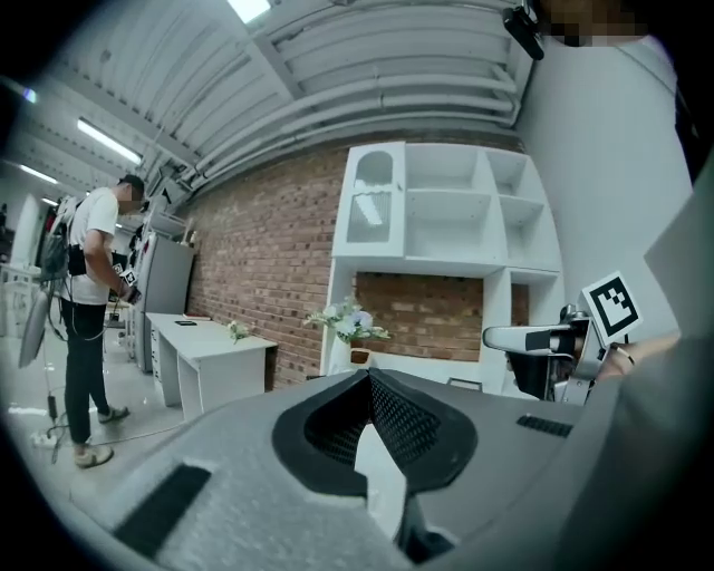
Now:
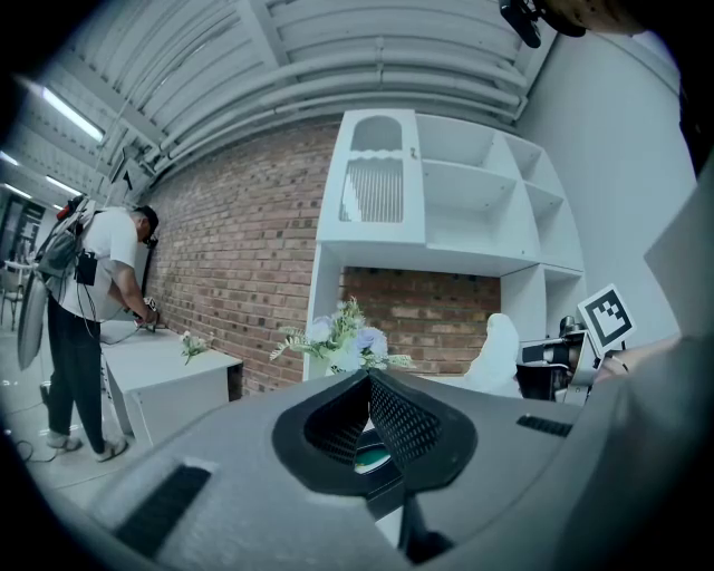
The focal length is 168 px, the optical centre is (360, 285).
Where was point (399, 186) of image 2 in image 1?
[388, 214]
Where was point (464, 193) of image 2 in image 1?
[449, 209]
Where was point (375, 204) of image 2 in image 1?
[371, 228]
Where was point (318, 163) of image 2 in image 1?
[335, 186]
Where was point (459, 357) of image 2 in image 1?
[448, 345]
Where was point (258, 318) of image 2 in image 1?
[291, 310]
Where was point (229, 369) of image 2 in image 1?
[267, 349]
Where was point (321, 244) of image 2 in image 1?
[335, 258]
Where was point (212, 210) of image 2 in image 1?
[250, 225]
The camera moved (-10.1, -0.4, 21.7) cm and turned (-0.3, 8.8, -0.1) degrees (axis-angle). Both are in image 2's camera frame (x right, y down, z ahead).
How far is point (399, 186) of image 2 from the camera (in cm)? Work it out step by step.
Match in image 1: (388, 214)
Lens distortion: too large to triangulate
Depth by eye ≈ 44.5 cm
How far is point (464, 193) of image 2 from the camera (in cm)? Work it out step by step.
Match in image 1: (449, 209)
Lens distortion: too large to triangulate
Depth by eye ≈ 56.8 cm
